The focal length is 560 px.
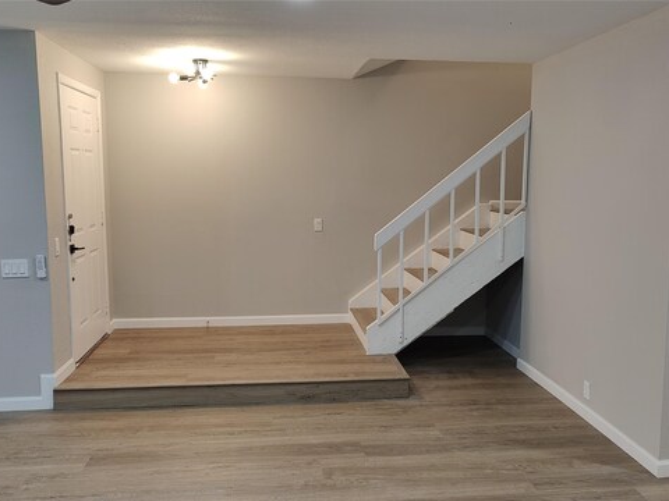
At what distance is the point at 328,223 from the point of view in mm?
5231

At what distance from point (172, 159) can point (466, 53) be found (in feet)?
8.82

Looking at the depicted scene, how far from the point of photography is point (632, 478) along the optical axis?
9.32ft

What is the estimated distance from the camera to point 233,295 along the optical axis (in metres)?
5.24

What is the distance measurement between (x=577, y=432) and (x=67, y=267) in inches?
138

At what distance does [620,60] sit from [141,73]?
3.75m

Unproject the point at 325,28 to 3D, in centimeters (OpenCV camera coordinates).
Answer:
(-5, -131, 330)

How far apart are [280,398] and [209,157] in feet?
7.74

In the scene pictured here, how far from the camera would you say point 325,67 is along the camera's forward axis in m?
4.54

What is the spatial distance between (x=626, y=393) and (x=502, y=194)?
5.71ft

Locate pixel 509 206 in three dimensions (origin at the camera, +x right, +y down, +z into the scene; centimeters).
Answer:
(153, -38, 488)

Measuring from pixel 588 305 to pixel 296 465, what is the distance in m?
2.03

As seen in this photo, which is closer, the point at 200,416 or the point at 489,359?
the point at 200,416

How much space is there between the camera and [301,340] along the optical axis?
4.77 meters

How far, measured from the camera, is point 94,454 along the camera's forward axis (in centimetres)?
310

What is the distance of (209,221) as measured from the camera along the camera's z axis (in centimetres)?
514

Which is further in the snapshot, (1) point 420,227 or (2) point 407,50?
(1) point 420,227

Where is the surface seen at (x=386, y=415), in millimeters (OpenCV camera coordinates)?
(338, 1069, 3618)

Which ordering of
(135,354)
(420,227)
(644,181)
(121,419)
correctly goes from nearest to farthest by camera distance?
(644,181) < (121,419) < (135,354) < (420,227)

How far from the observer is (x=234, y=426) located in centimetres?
346

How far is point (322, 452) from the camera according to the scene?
3.11 metres

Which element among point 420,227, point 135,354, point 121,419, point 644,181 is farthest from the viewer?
point 420,227
